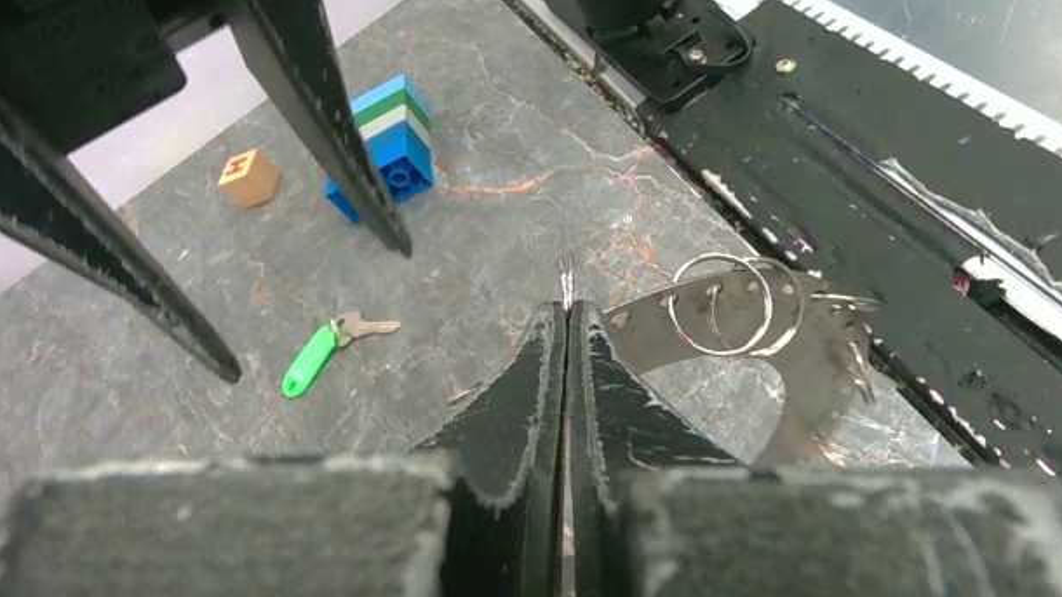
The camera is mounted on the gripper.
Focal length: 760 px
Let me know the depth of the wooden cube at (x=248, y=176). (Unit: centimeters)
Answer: 57.1
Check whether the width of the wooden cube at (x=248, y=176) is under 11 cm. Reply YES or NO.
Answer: YES
